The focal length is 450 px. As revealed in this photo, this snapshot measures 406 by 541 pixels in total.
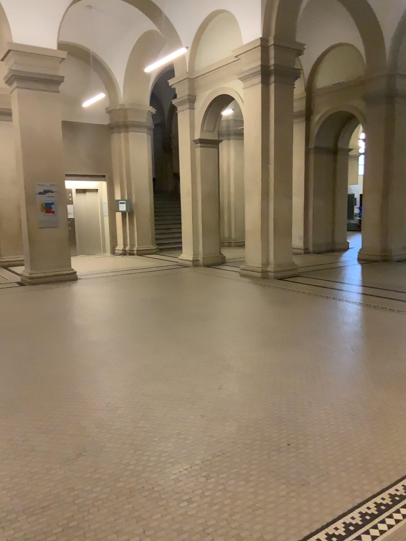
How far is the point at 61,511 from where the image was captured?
230 centimetres

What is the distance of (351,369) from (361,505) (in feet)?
6.32

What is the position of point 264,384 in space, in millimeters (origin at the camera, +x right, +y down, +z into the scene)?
(531, 1026, 3832)

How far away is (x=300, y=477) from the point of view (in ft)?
8.30

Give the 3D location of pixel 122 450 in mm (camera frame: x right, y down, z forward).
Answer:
(-504, 1179, 2848)

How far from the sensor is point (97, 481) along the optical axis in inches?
99.5

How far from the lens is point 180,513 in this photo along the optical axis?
2260 millimetres

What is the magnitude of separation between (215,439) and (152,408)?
674mm

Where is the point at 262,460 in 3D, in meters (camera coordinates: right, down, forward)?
(0.36, 1.18, 2.70)

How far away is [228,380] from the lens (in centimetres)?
395

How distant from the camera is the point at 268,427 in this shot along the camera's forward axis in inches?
122

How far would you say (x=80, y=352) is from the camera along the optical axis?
4707 mm

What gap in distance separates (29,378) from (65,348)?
31.5 inches

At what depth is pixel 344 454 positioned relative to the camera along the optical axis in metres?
2.75

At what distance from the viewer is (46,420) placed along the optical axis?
326 centimetres
